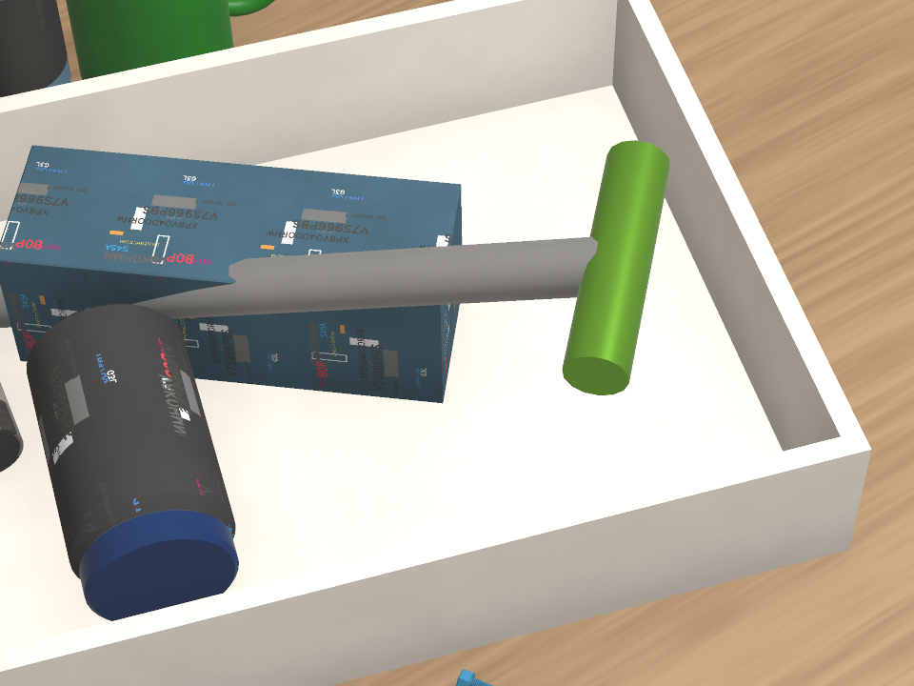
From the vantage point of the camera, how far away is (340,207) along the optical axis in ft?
3.376

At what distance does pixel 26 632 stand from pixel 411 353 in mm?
204

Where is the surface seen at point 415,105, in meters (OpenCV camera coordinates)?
(-0.020, -0.117, 1.144)

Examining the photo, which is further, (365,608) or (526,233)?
(526,233)

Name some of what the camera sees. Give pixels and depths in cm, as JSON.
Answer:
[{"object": "jar", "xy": [131, 461], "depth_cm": 95.1}, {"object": "box", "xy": [211, 225], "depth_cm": 102.3}]

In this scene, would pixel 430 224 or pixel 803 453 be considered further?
pixel 430 224

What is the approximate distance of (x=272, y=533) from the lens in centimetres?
101.2

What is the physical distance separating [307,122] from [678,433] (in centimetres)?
24.4

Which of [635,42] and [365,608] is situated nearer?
[365,608]

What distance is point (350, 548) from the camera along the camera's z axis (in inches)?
39.63

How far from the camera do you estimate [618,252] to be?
36.85 inches

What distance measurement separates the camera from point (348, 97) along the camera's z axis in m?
1.127

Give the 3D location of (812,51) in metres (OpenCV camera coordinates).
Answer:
(0.182, -0.149, 1.191)

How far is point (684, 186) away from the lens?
1090 millimetres

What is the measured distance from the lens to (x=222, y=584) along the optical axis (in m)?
0.969

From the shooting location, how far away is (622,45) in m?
1.139

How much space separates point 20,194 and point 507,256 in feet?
0.759

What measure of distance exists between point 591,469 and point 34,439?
0.818 ft
